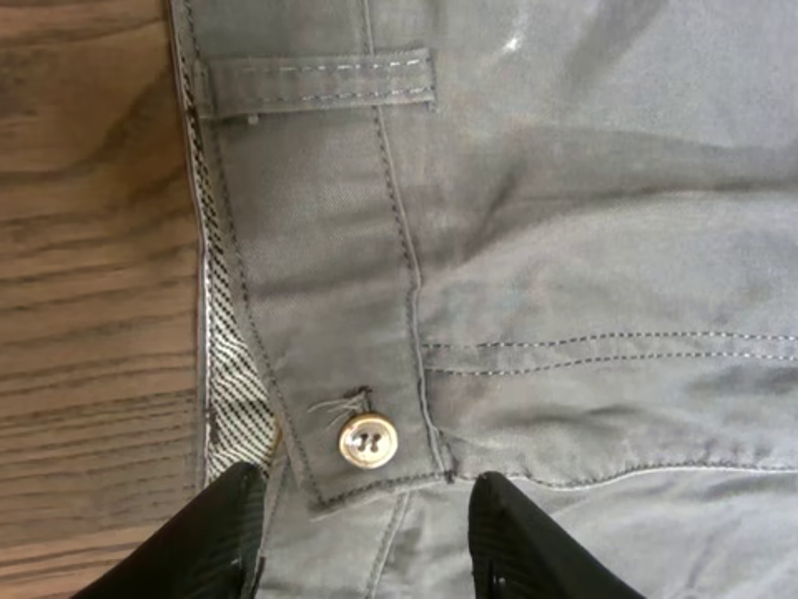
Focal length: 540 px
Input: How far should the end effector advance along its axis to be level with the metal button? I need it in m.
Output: 0.05 m.
